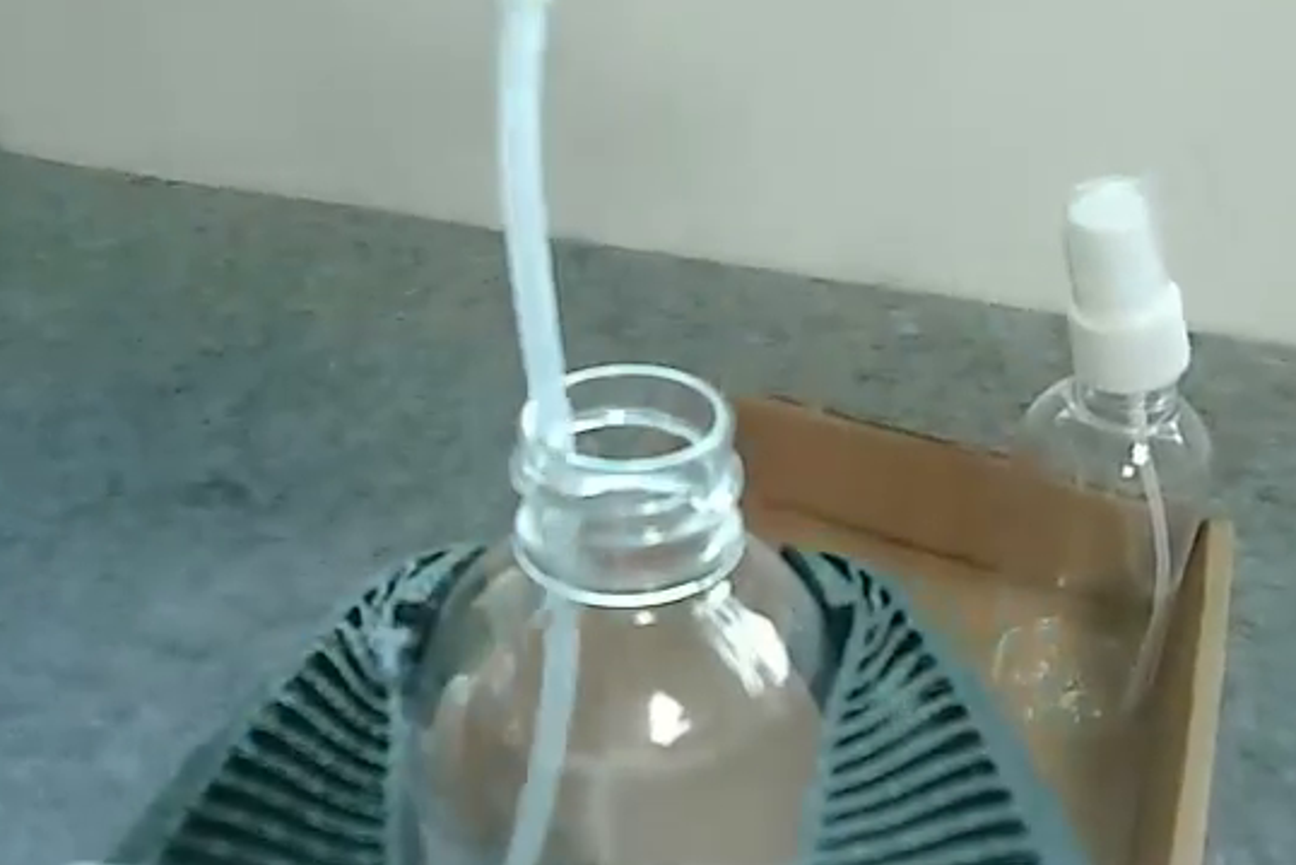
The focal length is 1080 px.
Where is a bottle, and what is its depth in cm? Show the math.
Position in the image: (682, 762)
Edges: (425, 651), (825, 651)
Span in the image = 825 - 425 = 400 px
True span: about 3.8 cm
Depth = focal length * true span / span in the image = 1080 * 3.8 / 400 = 10.3 cm
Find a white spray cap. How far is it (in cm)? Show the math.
Position in the image: (1128, 304)
Edges: (1112, 176), (1135, 394)
Span in the image = sqrt((1135 - 1112)^2 + (394 - 176)^2) = 219 px
True span: about 4.5 cm
Depth = focal length * true span / span in the image = 1080 * 4.5 / 219 = 22.2 cm
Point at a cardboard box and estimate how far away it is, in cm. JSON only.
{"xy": [976, 538], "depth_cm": 32.0}
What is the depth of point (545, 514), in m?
0.100
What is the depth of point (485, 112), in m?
0.498
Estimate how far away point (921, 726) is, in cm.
9.1
